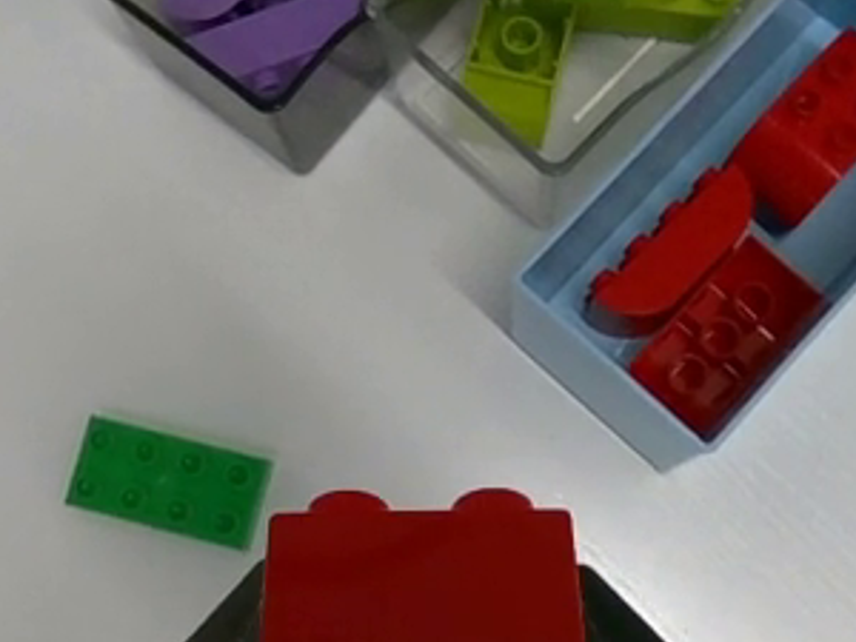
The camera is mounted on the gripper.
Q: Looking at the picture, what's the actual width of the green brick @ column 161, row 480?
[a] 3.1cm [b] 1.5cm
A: [a] 3.1cm
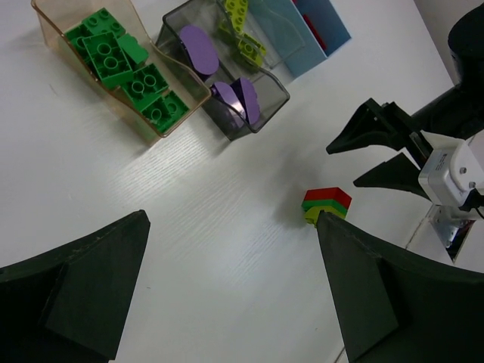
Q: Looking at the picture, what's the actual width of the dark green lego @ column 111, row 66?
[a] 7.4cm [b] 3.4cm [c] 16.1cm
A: [b] 3.4cm
